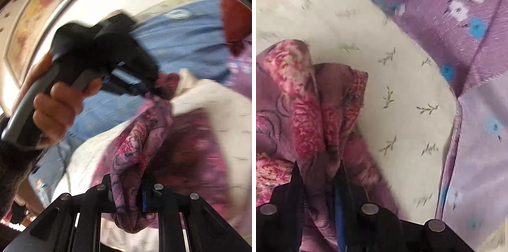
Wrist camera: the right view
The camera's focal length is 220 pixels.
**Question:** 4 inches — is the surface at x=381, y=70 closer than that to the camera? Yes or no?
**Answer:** No

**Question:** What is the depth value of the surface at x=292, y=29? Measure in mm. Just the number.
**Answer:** 233

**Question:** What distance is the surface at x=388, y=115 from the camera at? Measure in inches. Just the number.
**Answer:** 9.4

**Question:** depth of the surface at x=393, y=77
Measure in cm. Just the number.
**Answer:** 25.2

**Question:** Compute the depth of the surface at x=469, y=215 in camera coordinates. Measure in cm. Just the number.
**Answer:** 23.1

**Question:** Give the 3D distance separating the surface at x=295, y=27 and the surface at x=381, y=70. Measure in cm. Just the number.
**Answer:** 11.8

